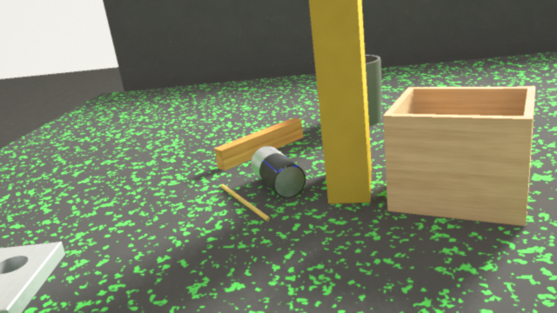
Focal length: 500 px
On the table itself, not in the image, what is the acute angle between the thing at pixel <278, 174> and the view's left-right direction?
68 degrees
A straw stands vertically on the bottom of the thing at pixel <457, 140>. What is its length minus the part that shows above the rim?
2.4 inches
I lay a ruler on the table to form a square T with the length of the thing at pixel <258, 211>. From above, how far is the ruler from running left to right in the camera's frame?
28 degrees
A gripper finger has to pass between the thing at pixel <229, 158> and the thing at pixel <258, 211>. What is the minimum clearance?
1.4 inches
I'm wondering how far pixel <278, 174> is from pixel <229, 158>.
3.5 inches
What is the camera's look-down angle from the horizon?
21 degrees
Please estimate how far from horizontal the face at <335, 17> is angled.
90 degrees
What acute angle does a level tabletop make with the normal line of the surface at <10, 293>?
90 degrees
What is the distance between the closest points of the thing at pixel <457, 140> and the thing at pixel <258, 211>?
3.1 inches
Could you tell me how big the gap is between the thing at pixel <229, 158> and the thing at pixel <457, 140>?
5.3 inches
